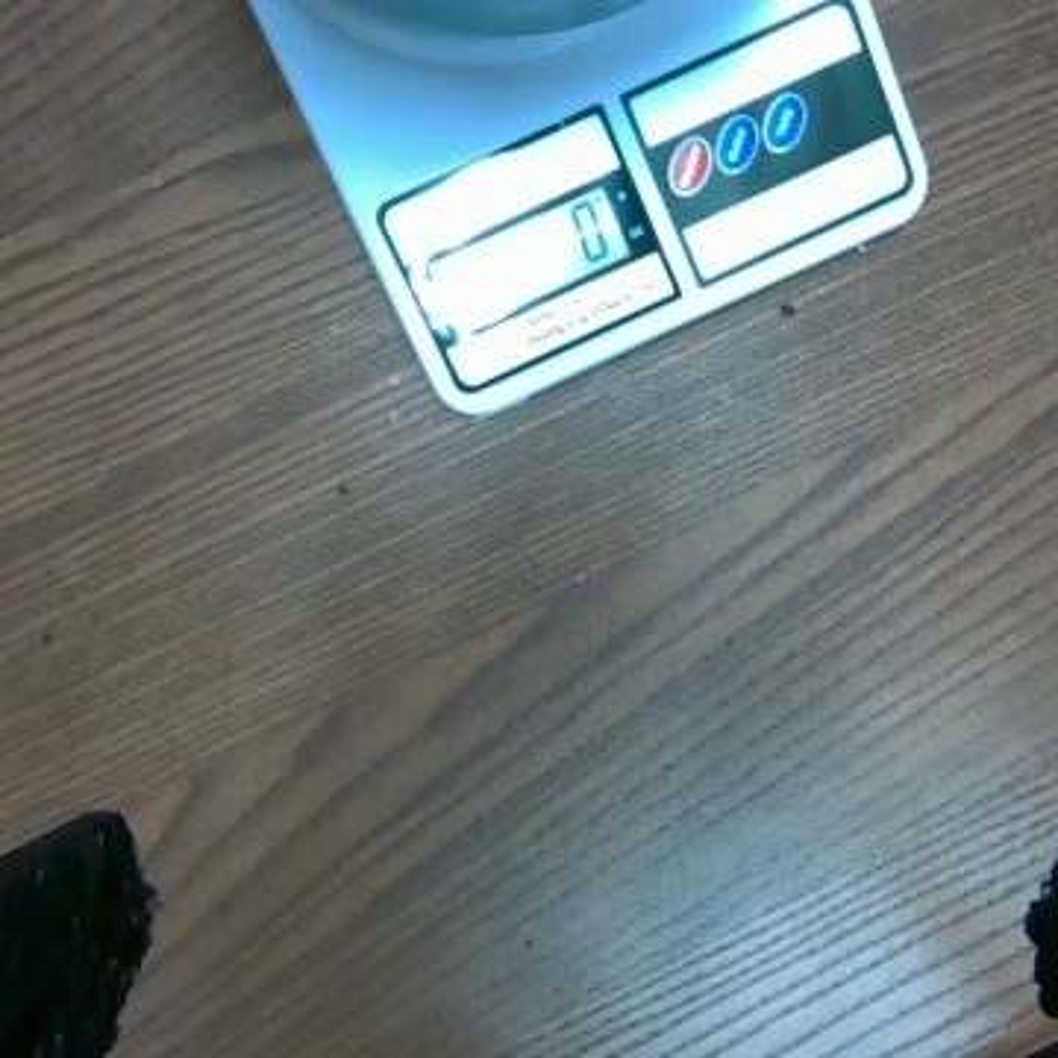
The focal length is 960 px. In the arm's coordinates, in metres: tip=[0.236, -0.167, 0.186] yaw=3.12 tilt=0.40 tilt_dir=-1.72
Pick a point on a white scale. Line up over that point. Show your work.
White scale: pixel (601, 180)
Spot straight below the gripper: (575, 603)
Offset right in the image ≈ 0.005 m
Offset up in the image ≈ 0.118 m
Image right, in the arm's axes = (cos(yaw), sin(yaw)) = (cos(3.12), sin(3.12)) = (-1.000, 0.022)
Image up, in the arm's axes = (-sin(yaw), cos(yaw)) = (-0.022, -1.000)
Move = offset right × image right + offset up × image up = 0.005 × (-1.000, 0.022) + 0.118 × (-0.022, -1.000) = (-0.008, -0.118) m
Target = tip + move = (0.236, -0.167) + (-0.008, -0.118) = (0.228, -0.285) m
Distance to move = √((-0.008)² + (-0.118)²) = 0.118 m
Lined up already (within 0.02 m)? 0.118 ≥ 0.02, so no
